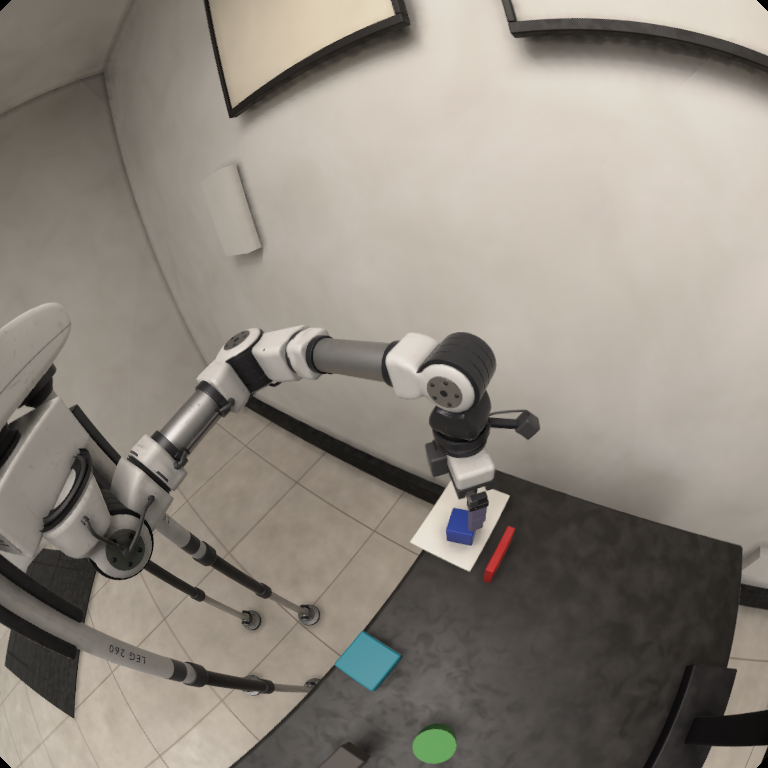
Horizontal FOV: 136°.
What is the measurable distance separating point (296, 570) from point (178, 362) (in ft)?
6.454

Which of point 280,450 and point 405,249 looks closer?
point 405,249

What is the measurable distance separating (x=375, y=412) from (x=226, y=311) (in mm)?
1044

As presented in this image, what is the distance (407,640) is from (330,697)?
170 millimetres

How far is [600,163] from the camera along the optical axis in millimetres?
381

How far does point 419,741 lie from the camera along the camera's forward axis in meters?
0.240

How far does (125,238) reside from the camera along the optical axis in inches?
65.24

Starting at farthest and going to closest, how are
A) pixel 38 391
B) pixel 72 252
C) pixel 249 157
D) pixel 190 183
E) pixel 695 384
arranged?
1. pixel 72 252
2. pixel 190 183
3. pixel 249 157
4. pixel 695 384
5. pixel 38 391

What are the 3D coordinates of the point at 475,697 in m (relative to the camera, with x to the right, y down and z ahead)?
(0.141, 0.483, 0.314)

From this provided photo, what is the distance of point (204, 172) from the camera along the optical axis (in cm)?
100.3

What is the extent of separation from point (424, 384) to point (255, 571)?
1.468 m

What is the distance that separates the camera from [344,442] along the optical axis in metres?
1.698

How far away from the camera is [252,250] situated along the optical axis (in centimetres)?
105.0

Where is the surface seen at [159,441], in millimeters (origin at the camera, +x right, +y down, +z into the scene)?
(-313, 80, 370)

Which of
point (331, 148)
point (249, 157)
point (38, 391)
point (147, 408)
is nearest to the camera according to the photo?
point (38, 391)

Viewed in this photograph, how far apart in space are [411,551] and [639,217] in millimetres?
1386

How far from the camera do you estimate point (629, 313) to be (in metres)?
0.512

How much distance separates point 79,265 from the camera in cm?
142.5

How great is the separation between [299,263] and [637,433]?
3.768ft

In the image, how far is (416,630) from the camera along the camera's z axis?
16.91 inches

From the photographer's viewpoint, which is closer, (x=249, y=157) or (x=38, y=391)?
(x=38, y=391)

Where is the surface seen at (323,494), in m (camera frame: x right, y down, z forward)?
(-0.315, 0.575, 1.591)

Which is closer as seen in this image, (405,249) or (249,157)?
(405,249)
